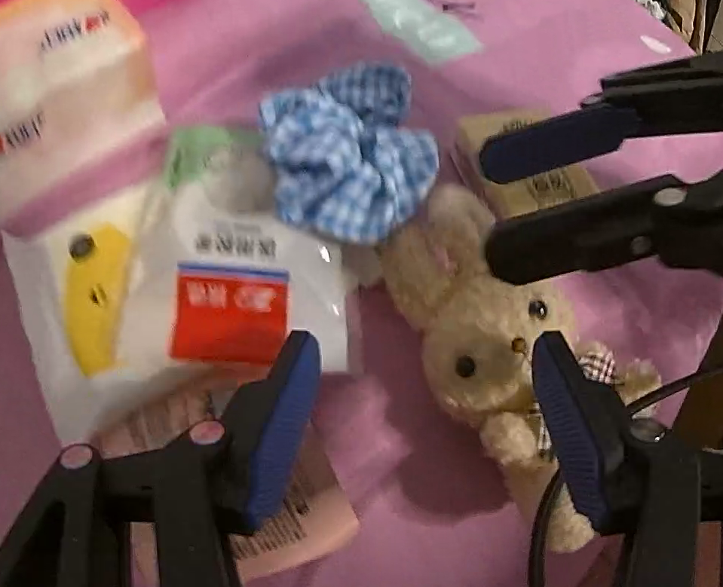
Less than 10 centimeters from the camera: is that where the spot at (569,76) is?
no
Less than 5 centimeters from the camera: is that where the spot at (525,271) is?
no
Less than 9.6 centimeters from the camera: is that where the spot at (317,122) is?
no
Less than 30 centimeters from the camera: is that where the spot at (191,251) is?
yes
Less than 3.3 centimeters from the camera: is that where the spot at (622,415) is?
no
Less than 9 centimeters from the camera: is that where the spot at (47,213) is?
no
